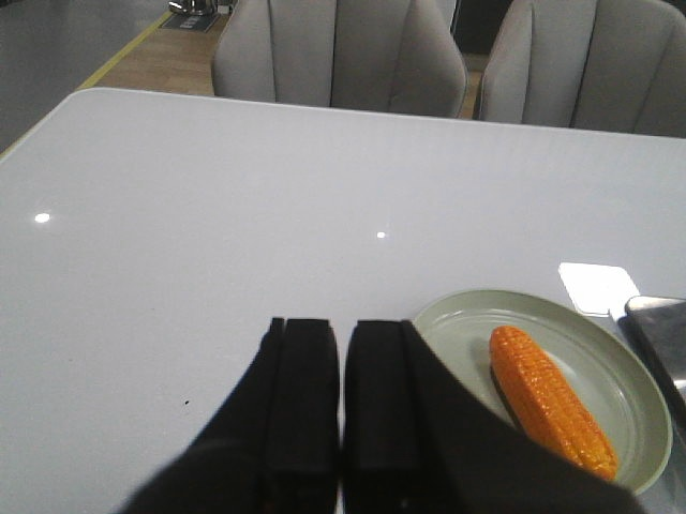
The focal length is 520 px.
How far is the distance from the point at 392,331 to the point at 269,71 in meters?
1.003

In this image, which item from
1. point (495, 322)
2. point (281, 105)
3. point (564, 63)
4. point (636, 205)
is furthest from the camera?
point (564, 63)

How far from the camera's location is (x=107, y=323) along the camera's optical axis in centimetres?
44.8

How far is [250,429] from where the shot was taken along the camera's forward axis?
0.076 meters

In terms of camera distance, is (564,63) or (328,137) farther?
(564,63)

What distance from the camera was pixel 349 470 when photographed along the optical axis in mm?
76

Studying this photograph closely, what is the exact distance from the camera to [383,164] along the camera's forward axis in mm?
716

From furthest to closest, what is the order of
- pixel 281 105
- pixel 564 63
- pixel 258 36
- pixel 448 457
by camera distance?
pixel 564 63 → pixel 258 36 → pixel 281 105 → pixel 448 457

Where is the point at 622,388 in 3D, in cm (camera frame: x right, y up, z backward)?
(22.2, -12.4, -42.3)

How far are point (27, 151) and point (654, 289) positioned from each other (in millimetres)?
735

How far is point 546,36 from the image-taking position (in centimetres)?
107.4

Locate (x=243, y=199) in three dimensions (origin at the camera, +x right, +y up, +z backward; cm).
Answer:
(-11.8, 3.9, -61.7)

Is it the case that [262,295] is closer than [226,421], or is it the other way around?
[226,421]

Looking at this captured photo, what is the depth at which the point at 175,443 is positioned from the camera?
0.367 metres

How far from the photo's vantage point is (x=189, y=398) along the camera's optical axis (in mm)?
397

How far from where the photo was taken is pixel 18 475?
1.114ft

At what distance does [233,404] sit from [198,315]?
0.401 m

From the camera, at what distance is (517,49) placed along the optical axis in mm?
1050

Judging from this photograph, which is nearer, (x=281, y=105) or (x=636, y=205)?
(x=636, y=205)

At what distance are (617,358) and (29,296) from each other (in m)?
0.505

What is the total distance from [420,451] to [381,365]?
21 mm

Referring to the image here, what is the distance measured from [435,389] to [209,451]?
0.035 m

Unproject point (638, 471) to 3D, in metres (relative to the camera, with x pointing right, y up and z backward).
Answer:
(0.200, -0.162, -0.359)
